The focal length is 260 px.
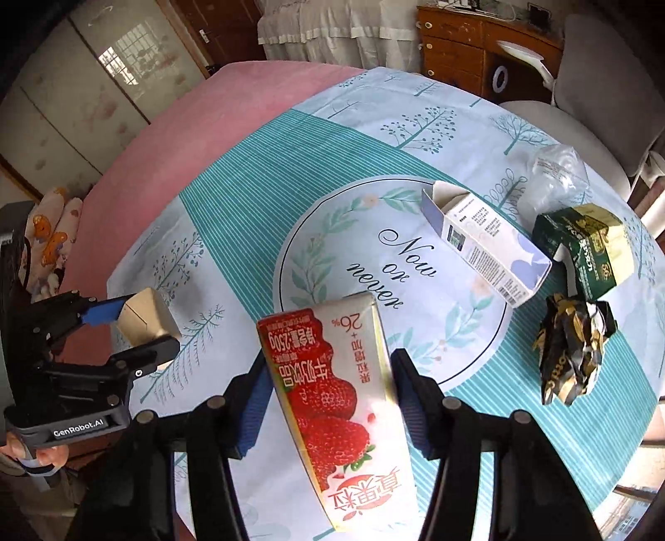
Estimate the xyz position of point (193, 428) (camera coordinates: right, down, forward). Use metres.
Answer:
(-0.043, 0.043, 0.061)

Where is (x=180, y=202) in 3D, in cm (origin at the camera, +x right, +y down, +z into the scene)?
(-23.1, -12.6, 31.7)

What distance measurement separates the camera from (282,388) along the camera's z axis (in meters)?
0.097

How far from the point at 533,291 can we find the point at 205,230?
0.325 m

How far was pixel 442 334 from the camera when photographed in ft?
0.554

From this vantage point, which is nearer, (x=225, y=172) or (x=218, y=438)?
(x=218, y=438)

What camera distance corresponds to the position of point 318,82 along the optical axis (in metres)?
0.628

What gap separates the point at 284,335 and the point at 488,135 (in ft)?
1.057

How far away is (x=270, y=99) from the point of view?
0.656 meters

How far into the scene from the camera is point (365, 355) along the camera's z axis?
0.320 ft

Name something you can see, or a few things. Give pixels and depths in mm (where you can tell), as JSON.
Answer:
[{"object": "green box", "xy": [589, 246]}, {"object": "clear plastic bag", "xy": [557, 175]}, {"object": "strawberry milk carton", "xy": [332, 395], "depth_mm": 96}]

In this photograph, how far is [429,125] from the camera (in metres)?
0.254

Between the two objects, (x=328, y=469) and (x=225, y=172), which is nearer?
(x=328, y=469)

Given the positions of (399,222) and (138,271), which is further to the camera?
(138,271)

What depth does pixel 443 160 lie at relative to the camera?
0.227 metres

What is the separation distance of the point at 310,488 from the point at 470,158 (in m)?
0.342

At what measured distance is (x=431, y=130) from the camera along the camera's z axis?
249 mm

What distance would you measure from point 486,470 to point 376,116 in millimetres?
395
